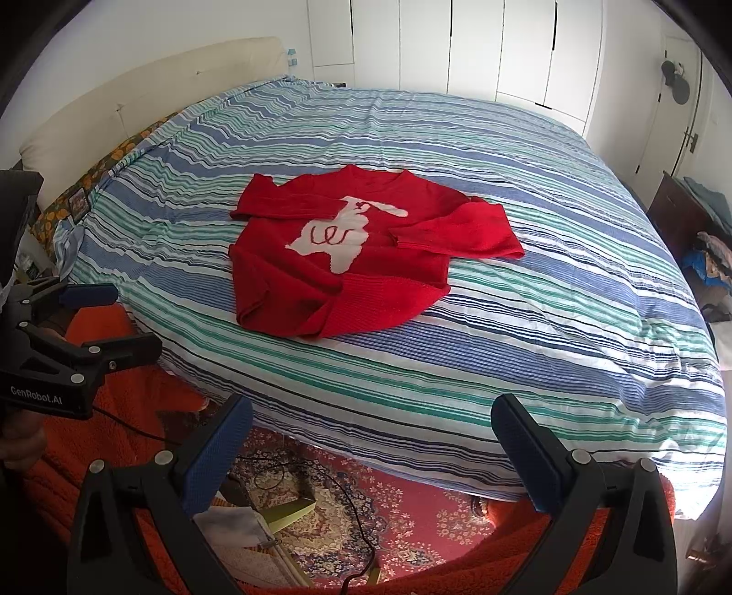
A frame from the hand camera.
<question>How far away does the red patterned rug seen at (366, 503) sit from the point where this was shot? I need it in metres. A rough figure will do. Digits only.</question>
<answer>0.58</answer>
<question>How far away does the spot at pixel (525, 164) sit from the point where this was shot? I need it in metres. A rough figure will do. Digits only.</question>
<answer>0.60</answer>
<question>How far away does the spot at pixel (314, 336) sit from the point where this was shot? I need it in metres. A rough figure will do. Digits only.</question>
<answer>0.31</answer>
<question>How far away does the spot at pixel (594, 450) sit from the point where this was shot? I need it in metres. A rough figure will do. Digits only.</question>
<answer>0.19</answer>
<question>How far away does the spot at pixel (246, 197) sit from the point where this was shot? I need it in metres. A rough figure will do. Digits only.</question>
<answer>0.50</answer>
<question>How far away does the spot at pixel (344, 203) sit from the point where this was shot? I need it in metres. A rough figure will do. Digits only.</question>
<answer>0.49</answer>
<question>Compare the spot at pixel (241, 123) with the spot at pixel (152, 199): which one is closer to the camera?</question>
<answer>spot at pixel (152, 199)</answer>
